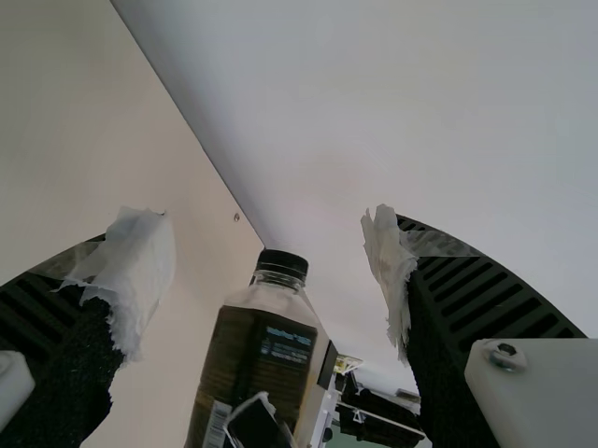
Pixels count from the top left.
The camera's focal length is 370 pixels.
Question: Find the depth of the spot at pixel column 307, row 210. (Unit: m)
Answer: 0.661 meters.

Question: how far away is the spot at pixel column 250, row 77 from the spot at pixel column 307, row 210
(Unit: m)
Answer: 0.289 meters.

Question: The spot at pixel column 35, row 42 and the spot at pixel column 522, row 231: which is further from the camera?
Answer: The spot at pixel column 522, row 231.

